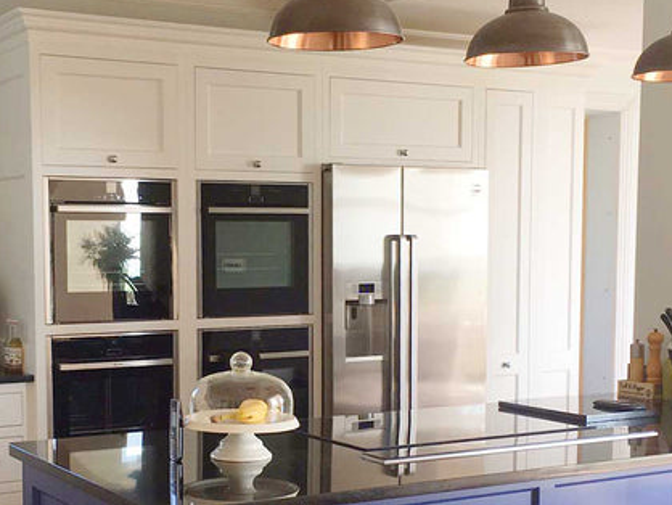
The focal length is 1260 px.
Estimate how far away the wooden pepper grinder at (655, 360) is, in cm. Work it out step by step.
Edges: (655, 329), (654, 385)
True size ≈ 19.1 cm
Apparent size = √((655 - 654)² + (385 - 329)²) = 56 px
Distance = focal length × true size / apparent size = 1260 × 19.1 / 56 = 429.8 cm
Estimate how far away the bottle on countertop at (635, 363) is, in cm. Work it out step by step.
Edges: (636, 339), (636, 383)
True size ≈ 15.0 cm
Apparent size = 383 - 339 = 44 px
Distance = focal length × true size / apparent size = 1260 × 15.0 / 44 = 429.5 cm
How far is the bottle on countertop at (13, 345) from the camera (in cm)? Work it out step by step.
Edges: (12, 319), (12, 373)
True size ≈ 22.6 cm
Apparent size = 373 - 319 = 54 px
Distance = focal length × true size / apparent size = 1260 × 22.6 / 54 = 527.3 cm
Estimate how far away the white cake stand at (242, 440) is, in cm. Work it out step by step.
Edges: (184, 421), (298, 426)
True size ≈ 27.7 cm
Apparent size = √((298 - 184)² + (426 - 421)²) = 114 px
Distance = focal length × true size / apparent size = 1260 × 27.7 / 114 = 306.2 cm
